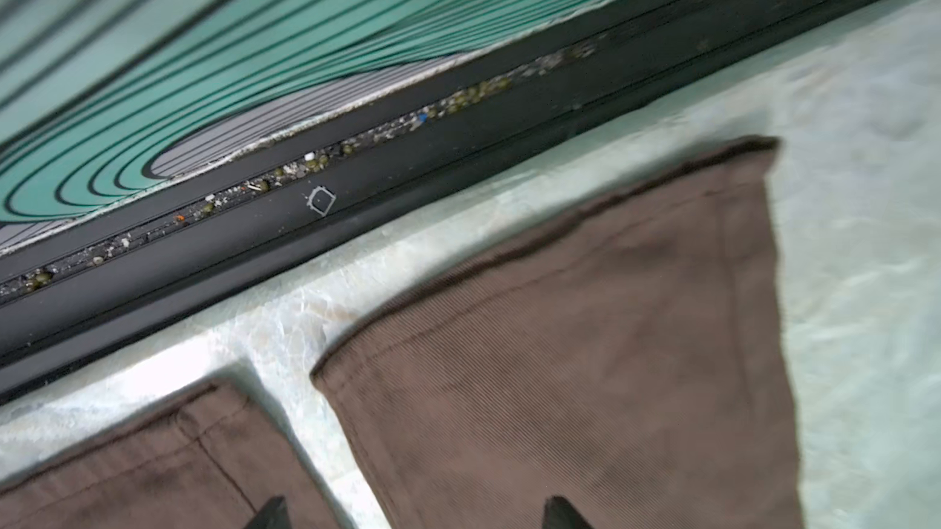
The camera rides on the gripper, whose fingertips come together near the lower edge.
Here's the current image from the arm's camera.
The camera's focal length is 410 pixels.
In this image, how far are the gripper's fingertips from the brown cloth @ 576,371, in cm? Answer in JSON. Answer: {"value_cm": 12.8}
